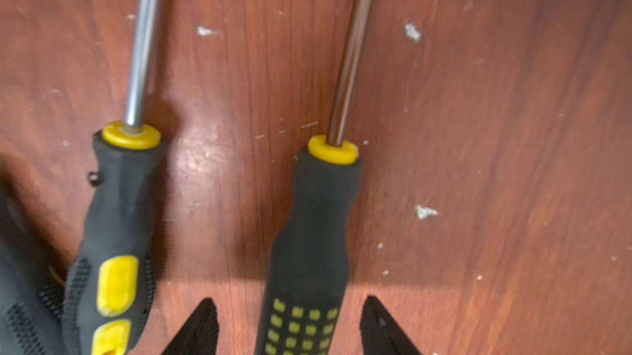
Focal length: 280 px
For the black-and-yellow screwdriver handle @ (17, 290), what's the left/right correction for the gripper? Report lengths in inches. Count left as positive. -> 3.7
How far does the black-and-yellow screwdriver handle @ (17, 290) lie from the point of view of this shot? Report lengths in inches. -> 3.7
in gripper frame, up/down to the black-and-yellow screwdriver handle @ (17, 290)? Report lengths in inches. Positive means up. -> 0.4
